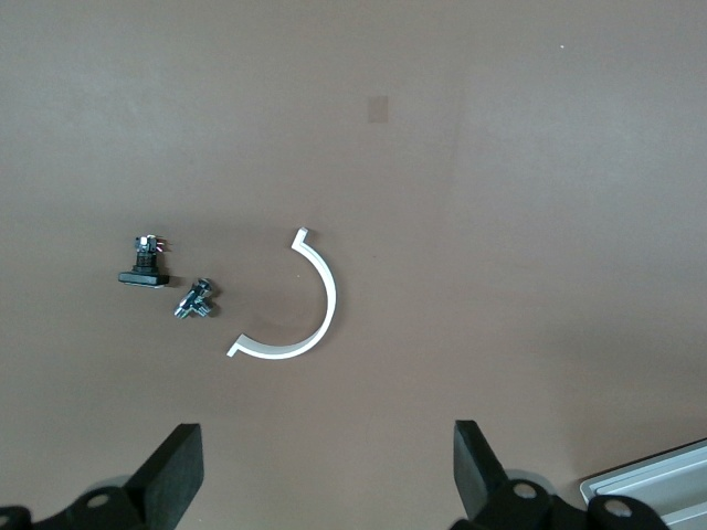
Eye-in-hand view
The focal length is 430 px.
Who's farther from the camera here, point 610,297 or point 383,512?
Point 383,512
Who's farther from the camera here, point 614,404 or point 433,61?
Point 614,404
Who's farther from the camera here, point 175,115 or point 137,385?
Point 137,385
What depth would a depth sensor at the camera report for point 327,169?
~518 mm
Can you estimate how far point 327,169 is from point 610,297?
~386 mm
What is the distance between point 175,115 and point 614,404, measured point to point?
~672 mm
